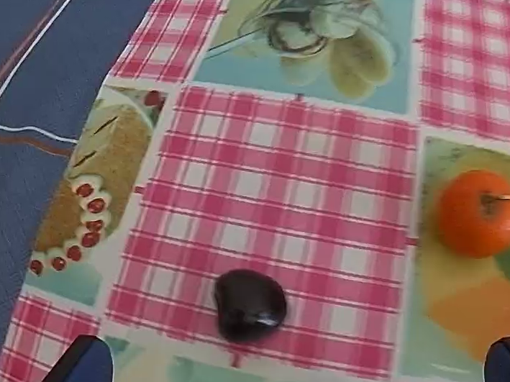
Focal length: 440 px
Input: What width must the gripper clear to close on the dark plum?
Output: 26 mm
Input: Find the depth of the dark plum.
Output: 159 mm
